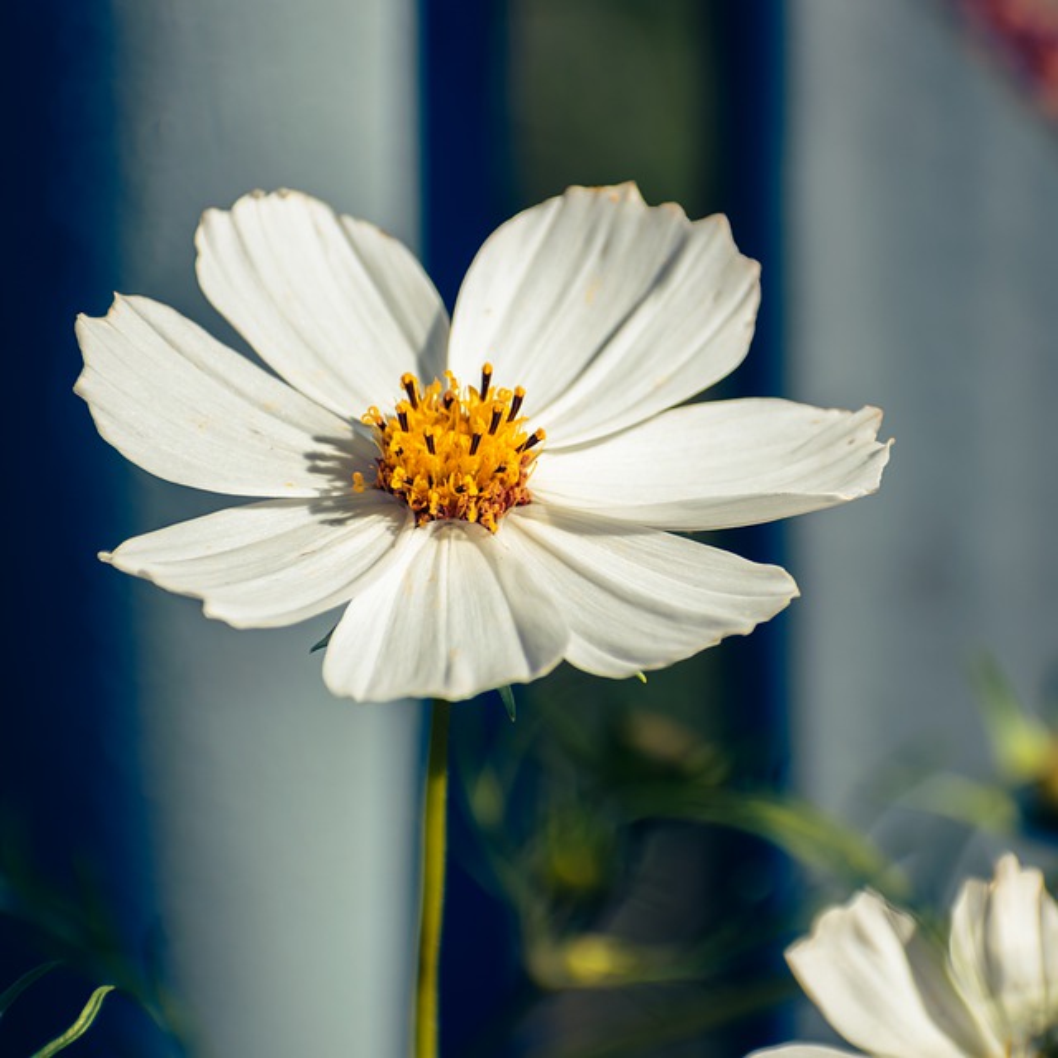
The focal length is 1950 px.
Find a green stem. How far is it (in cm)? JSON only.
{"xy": [432, 888], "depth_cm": 15.2}
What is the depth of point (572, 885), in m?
0.242
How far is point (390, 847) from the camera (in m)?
0.266
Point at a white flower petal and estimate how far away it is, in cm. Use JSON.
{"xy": [721, 467], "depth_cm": 17.7}
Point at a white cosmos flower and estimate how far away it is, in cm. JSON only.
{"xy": [453, 495], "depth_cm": 17.6}
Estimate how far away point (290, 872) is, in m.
0.251
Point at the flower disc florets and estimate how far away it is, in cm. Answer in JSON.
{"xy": [455, 450], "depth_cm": 17.7}
